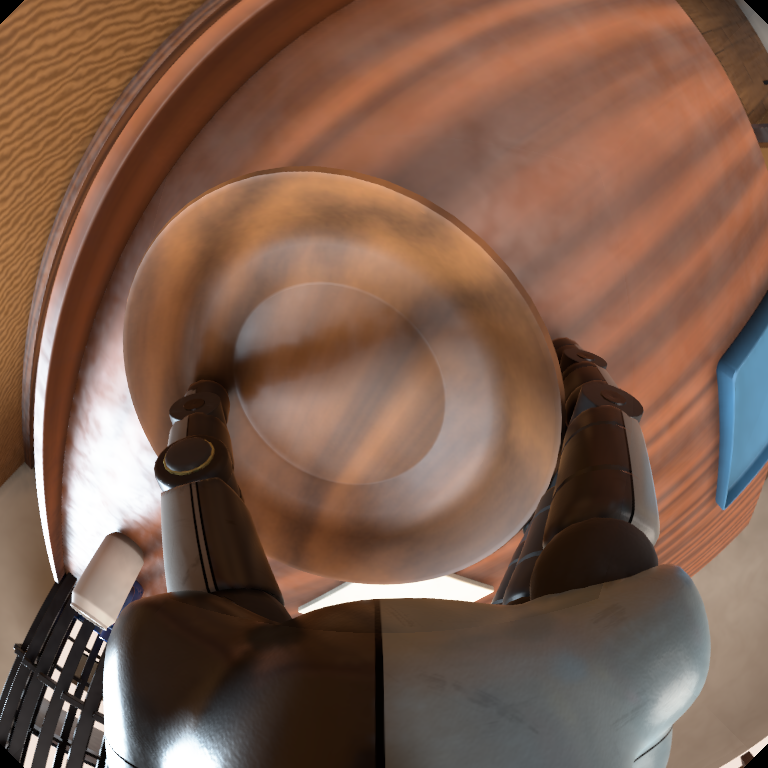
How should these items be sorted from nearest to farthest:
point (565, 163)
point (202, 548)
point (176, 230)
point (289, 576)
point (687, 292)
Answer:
1. point (202, 548)
2. point (176, 230)
3. point (565, 163)
4. point (687, 292)
5. point (289, 576)

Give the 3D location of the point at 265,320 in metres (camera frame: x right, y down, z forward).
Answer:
(-0.057, -0.030, 0.143)

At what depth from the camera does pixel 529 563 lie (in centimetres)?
6.9

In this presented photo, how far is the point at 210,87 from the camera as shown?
83mm

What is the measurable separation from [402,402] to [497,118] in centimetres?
15.1

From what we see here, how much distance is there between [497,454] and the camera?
0.13 metres

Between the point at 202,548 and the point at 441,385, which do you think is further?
the point at 441,385

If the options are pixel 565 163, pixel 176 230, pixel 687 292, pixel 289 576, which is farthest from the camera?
pixel 289 576

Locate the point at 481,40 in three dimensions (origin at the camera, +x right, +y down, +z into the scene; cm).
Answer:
(5.0, -17.5, 8.7)

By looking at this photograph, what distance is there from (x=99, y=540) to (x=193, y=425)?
1.401 ft

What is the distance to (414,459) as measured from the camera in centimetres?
16.2

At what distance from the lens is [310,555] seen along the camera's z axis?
17.0 centimetres

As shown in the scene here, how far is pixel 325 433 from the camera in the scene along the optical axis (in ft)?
0.55

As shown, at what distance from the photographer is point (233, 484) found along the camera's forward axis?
0.10 meters

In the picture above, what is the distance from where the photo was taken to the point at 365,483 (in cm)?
17.8

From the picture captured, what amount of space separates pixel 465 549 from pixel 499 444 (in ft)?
0.18

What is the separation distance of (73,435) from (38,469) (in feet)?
0.21

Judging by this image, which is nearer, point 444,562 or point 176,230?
point 176,230

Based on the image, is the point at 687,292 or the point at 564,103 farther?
the point at 687,292

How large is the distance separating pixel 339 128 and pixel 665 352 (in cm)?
24.7

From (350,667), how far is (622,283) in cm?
20.9

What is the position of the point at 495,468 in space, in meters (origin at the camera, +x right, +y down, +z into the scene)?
(0.050, 0.038, 0.132)

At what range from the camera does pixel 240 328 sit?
148 millimetres
